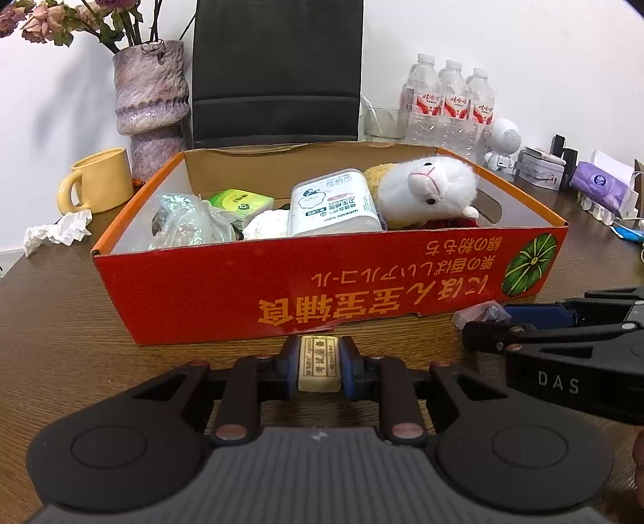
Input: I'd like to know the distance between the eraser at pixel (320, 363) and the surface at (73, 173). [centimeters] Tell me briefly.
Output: They're about 41.8 cm apart.
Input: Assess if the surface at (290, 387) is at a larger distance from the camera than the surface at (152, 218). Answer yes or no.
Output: No.
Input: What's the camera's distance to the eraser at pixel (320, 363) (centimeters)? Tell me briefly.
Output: That's 12.8 cm.
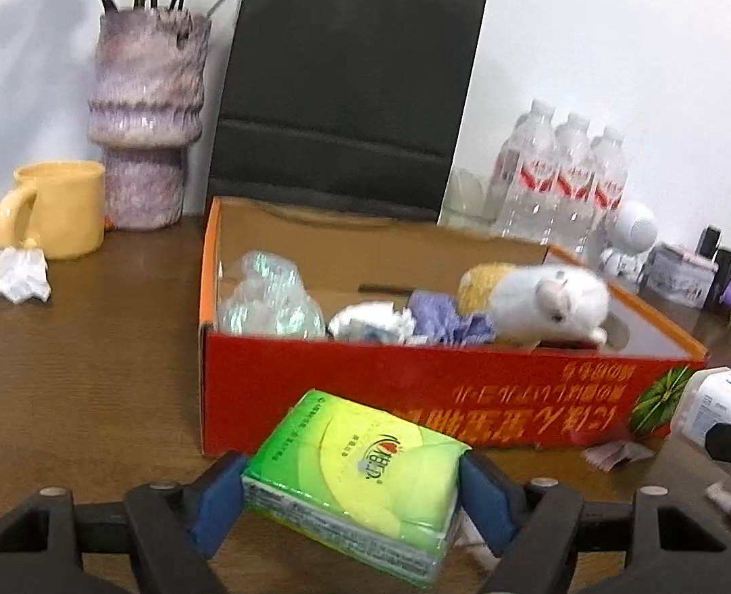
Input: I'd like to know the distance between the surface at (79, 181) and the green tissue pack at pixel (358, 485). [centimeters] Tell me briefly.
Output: They're about 40.2 cm apart.
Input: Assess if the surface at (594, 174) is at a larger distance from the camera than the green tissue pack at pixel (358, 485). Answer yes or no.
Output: Yes.
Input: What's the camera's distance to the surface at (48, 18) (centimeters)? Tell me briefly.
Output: That's 48.8 cm.
